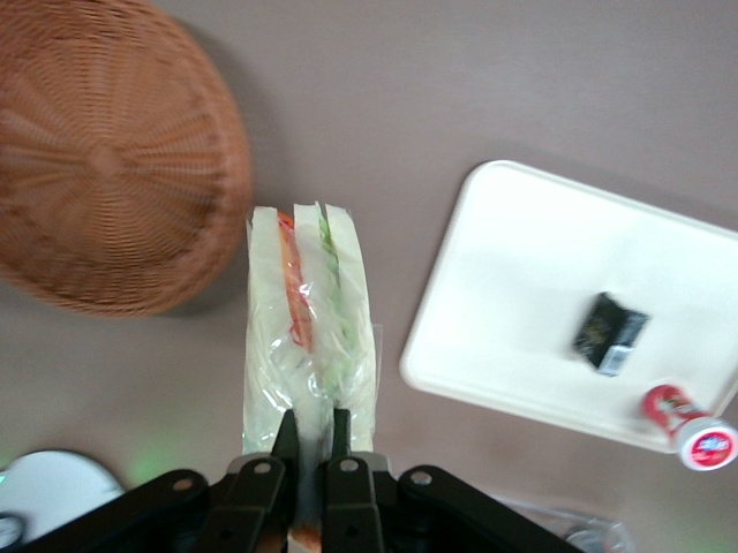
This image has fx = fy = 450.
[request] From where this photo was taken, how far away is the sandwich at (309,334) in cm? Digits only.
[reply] 15.6
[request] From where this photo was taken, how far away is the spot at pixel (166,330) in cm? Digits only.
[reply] 50.6
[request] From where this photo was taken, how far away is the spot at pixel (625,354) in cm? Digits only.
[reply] 44.8
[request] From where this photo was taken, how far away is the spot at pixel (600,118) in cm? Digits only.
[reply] 42.4
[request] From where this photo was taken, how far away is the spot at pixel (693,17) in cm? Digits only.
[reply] 39.6
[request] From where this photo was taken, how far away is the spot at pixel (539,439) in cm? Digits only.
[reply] 55.1
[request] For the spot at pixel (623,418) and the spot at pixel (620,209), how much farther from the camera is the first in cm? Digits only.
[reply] 8.7
